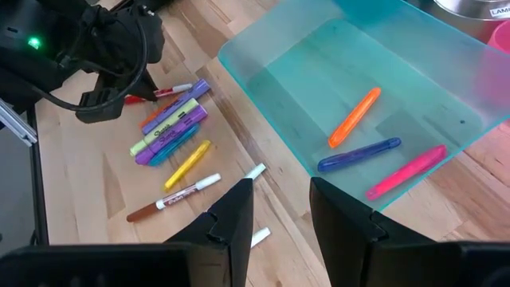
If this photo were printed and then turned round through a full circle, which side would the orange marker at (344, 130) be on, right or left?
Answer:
right
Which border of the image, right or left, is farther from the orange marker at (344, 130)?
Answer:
left
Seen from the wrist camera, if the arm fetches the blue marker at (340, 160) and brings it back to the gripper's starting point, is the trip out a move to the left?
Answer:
no
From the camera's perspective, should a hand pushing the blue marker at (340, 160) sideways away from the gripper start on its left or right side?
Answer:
left
